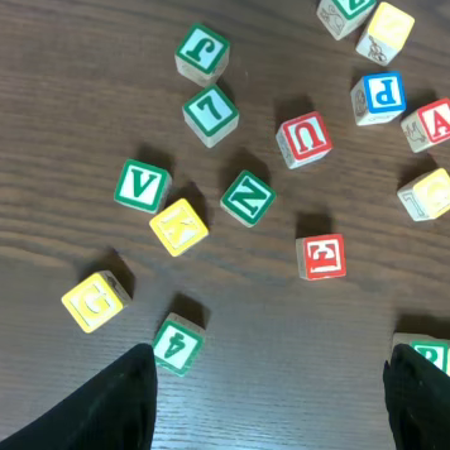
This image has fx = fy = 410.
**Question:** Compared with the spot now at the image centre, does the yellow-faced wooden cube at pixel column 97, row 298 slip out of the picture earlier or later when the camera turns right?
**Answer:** earlier

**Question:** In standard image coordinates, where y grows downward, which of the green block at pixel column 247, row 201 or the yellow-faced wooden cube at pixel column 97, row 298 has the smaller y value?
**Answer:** the green block

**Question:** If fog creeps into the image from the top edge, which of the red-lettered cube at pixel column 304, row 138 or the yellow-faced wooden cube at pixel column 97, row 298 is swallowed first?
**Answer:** the red-lettered cube

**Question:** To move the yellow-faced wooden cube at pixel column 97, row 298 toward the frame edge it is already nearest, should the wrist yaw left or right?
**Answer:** right

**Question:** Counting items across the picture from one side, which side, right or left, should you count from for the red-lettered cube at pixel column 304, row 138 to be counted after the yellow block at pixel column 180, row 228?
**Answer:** left

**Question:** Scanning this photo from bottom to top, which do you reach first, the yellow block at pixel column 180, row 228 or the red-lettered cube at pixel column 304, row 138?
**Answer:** the yellow block

